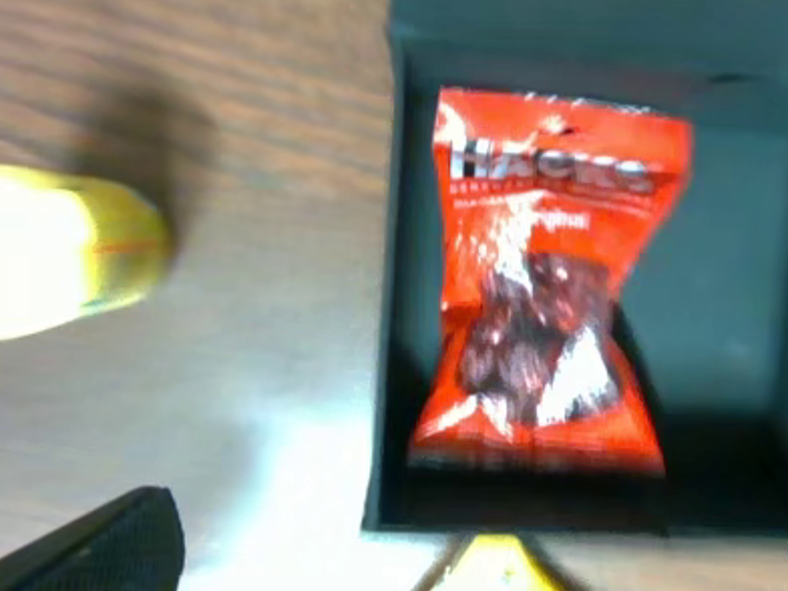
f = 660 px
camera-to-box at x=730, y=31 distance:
237 mm
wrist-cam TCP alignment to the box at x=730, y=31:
Right 90 mm, then up 54 mm
